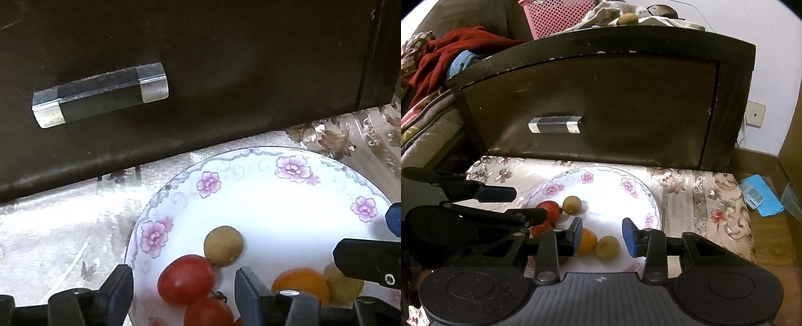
Find the distance between the round brown fruit near column 223, row 245 and the camera. [centimetres] -> 21.6
How far off is the surface at column 149, row 22 from whoever took this picture in centimetres? -> 21.6
camera-to-surface at column 185, row 119 minus camera-to-surface at column 368, row 211 in centimetres? -> 4.7
What's nearer the camera in this picture, the surface at column 161, row 158 or the surface at column 77, row 69? -> surface at column 77, row 69
i need the depth for the surface at column 218, row 159
[centimetres] -> 25.6
How much distance lies between the surface at column 77, row 69 and the round brown fruit near column 223, row 245, point to point in centimetres? -> 14.6
